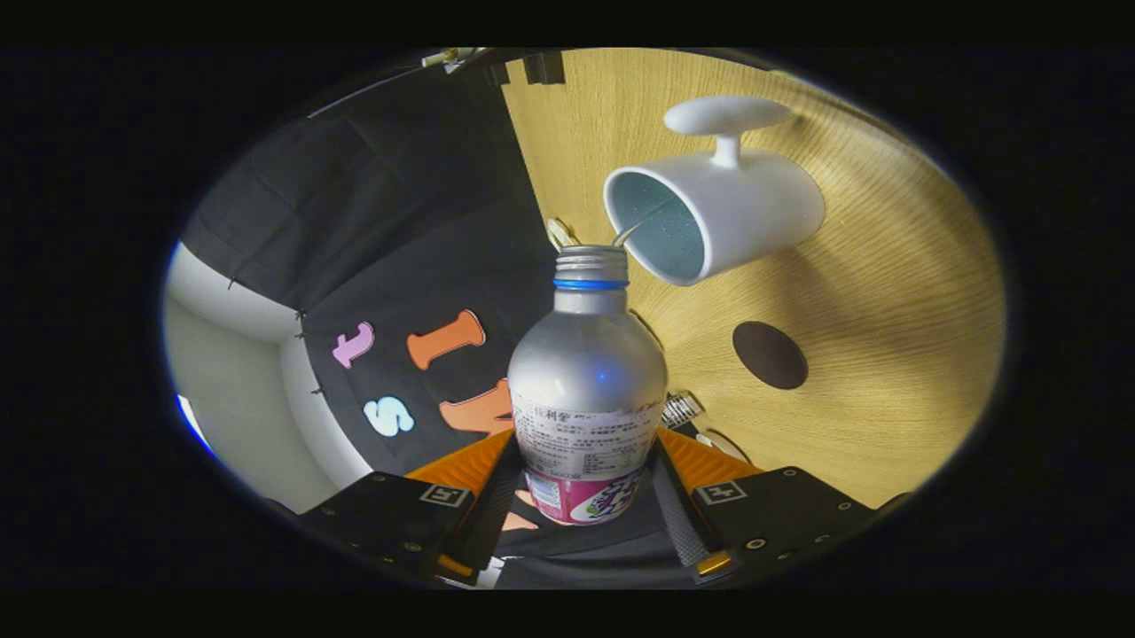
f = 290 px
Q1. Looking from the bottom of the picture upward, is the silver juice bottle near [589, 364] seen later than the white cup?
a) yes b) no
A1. b) no

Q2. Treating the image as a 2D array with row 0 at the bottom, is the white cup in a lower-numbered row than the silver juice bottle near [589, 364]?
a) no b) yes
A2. a) no

